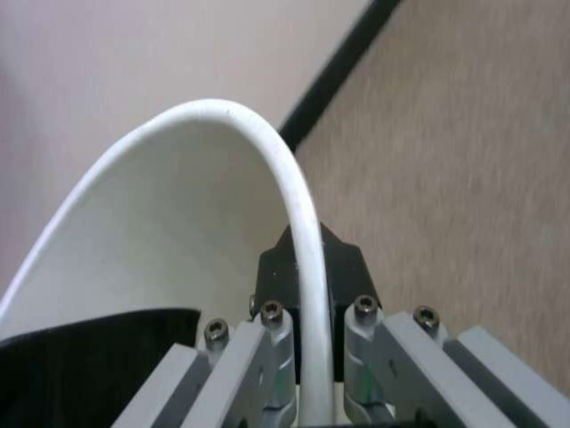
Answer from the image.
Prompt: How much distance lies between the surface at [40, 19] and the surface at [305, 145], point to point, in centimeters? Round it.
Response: About 40 cm, straight-line.

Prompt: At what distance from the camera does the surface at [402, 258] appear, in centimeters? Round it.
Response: I'd estimate 36 cm.

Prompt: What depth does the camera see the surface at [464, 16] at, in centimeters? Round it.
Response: Close to 48 cm.

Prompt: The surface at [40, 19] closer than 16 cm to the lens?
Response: no

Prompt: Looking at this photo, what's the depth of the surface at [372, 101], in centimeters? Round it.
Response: The camera is 51 cm from the surface at [372, 101].

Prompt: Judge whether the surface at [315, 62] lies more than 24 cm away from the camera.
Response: yes

